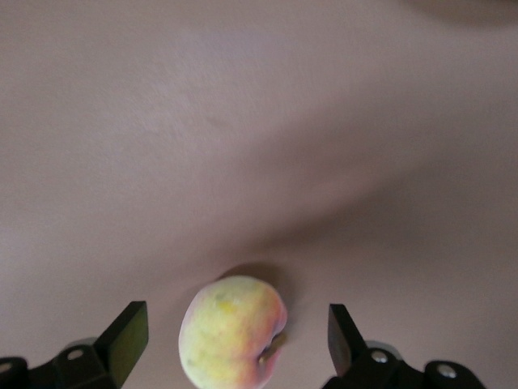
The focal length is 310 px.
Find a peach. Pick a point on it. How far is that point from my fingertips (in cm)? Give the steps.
Where the fingertips would meet: at (240, 309), depth ~ 16.4 cm
Peach: at (231, 332), depth ~ 20.4 cm
Forward = object depth - fingertip depth = 20.4 - 16.4 = 4.0 cm
Right of the fingertips ~ -0.9 cm
Down from the fingertips ~ 2.9 cm
Total distance = sqrt(forward**2 + right**2 + down**2) = sqrt(4.0**2 + (-0.9)**2 + 2.9**2) = 5.0 cm
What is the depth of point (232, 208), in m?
0.243
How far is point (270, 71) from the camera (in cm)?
22.0
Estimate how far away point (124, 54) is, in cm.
22.3
